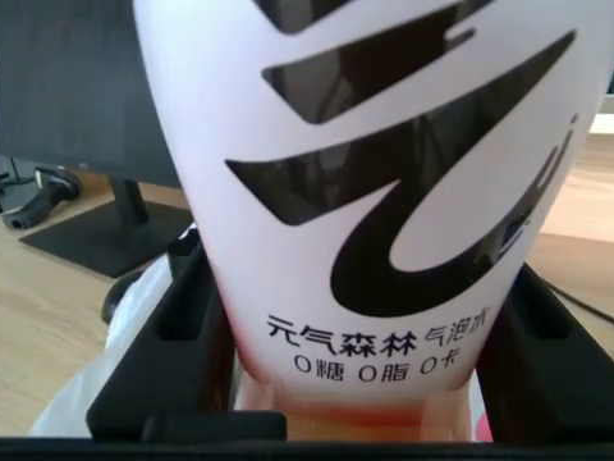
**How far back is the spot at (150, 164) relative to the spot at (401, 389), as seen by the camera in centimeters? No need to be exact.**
41 cm

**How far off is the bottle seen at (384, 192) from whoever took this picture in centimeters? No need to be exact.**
6 cm

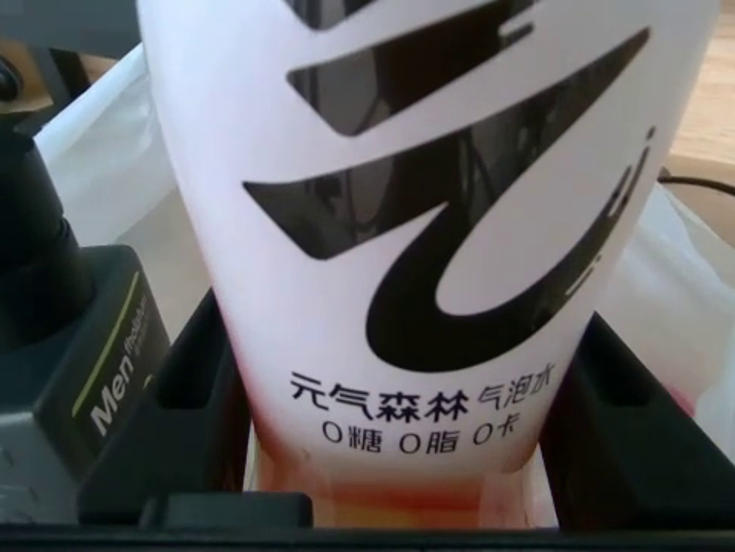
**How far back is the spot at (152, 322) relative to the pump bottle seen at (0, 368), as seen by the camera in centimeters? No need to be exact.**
4 cm

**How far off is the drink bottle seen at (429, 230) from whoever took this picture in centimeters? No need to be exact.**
6 cm

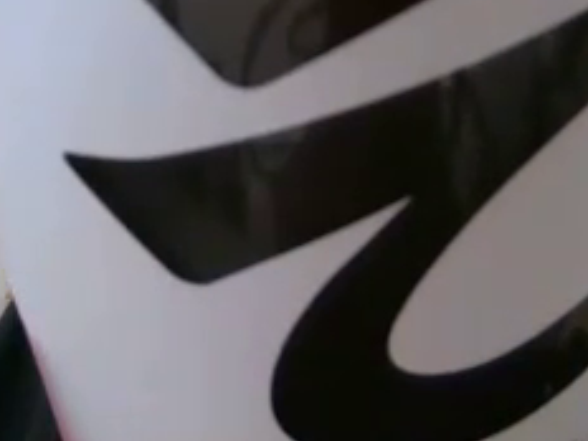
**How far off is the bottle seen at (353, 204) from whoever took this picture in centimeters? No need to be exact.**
5 cm

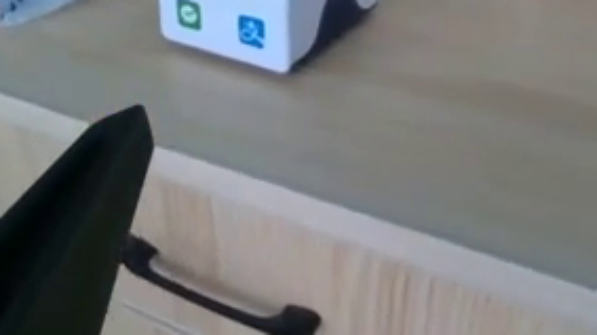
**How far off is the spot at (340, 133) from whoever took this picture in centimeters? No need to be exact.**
36 cm

